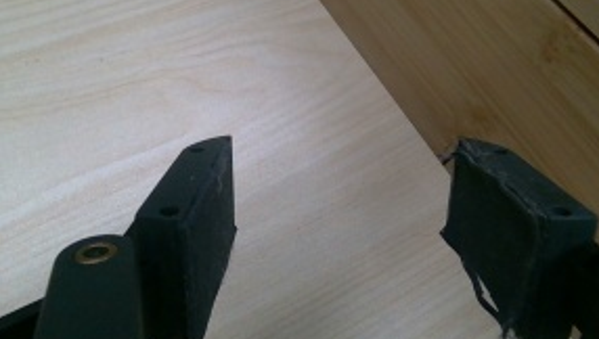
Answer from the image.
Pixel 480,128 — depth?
Along the camera's viewing axis, pixel 480,128 is 138 mm out.
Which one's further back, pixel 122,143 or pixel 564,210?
Ranking pixel 122,143 and pixel 564,210 by depth, the farther comes out as pixel 122,143.
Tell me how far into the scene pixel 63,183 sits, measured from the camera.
The distance between the lens and pixel 63,183 is 148 mm.
